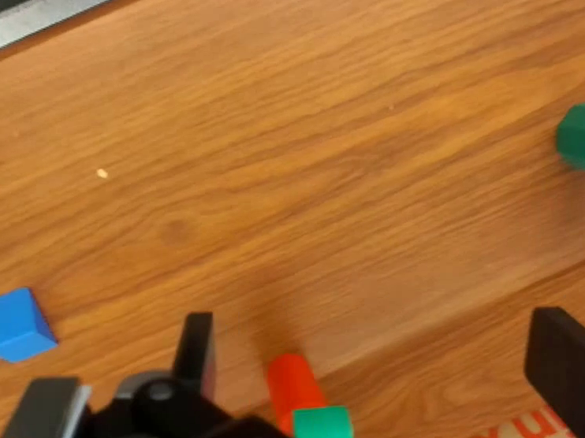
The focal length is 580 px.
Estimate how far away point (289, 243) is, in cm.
34.6
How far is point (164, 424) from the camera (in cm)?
10.5
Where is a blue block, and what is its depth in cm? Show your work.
Position in the image: (14, 326)
Edges: (1, 296), (27, 358)
Span in pixels = √((27 − 1)² + (358 − 296)²) = 67 px
Real span ≈ 3.8 cm
Depth = focal length × real span ÷ span in pixels = 580 × 3.8 ÷ 67 = 32.9 cm
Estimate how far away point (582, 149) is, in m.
0.329
